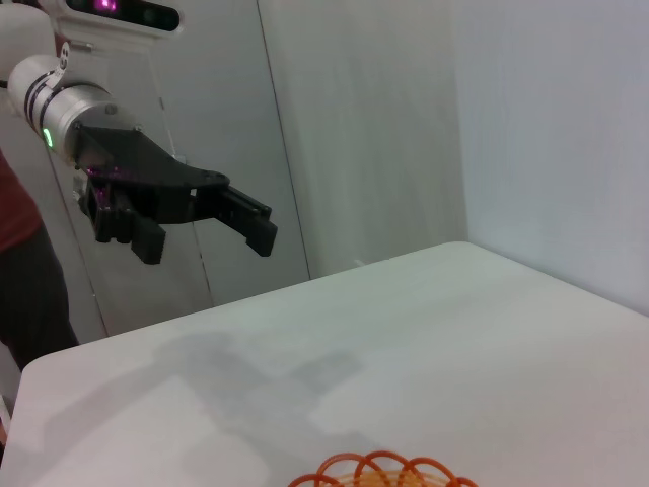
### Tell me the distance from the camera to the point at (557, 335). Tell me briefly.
About 60.0 centimeters.

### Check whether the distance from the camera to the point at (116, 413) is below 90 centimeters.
Yes

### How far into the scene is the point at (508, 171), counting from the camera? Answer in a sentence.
I'd estimate 74.6 centimeters.

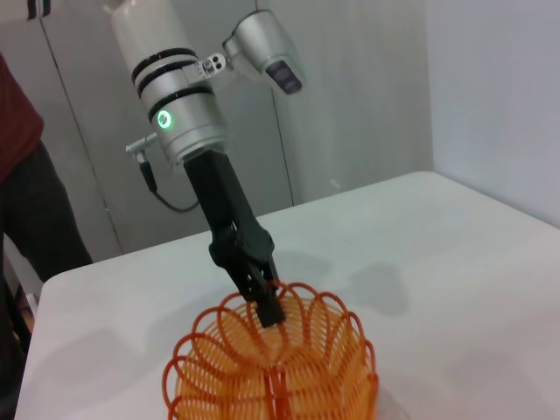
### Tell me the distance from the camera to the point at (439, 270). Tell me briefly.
About 58.0 centimeters.

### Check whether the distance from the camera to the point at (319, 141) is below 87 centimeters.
No

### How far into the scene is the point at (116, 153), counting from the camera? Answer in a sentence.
I'd estimate 175.4 centimeters.

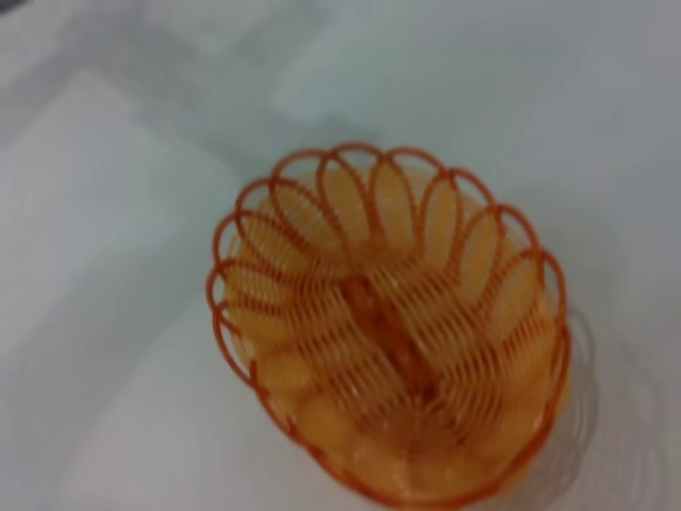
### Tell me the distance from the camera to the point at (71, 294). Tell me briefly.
About 38.0 centimeters.

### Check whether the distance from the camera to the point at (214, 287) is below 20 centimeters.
No

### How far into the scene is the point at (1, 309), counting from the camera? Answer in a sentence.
I'd estimate 38.5 centimeters.

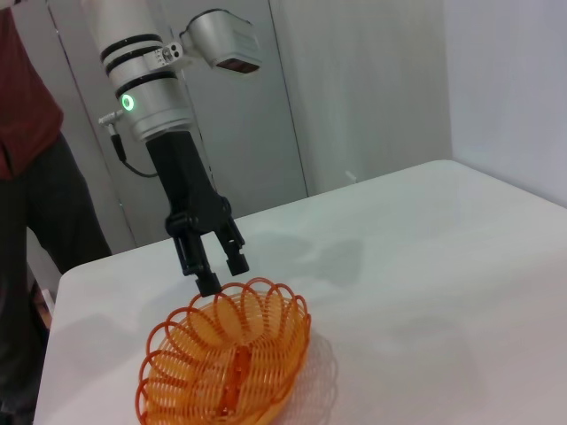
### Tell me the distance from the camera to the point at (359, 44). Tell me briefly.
About 124.5 centimeters.

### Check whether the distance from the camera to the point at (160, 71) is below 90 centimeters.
Yes

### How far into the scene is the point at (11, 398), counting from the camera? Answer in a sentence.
I'd estimate 127.8 centimeters.

